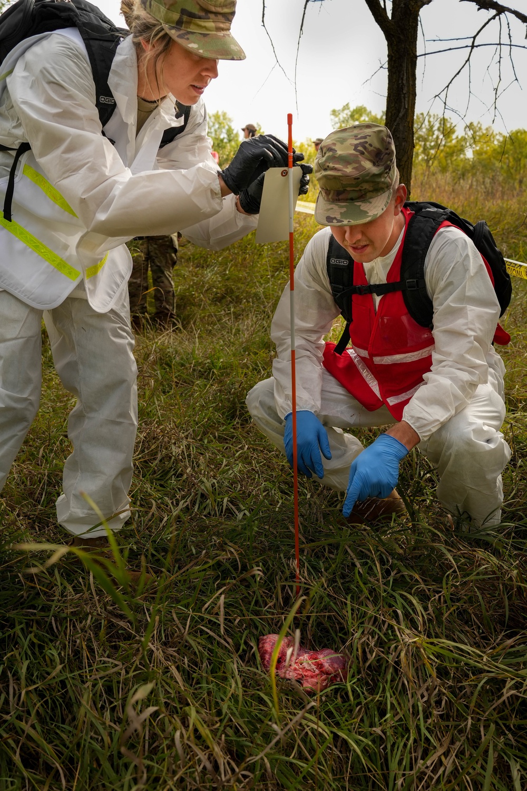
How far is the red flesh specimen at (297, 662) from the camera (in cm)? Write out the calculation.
Edge pixels: (258, 650), (346, 678)
Actual size ≈ 25.9 cm
Size in the image = √((346 - 258)² + (678 - 650)²) = 92 px
Focal length ≈ 670 px
Depth = focal length × actual size / size in the image = 670 × 25.9 / 92 = 188.6 cm
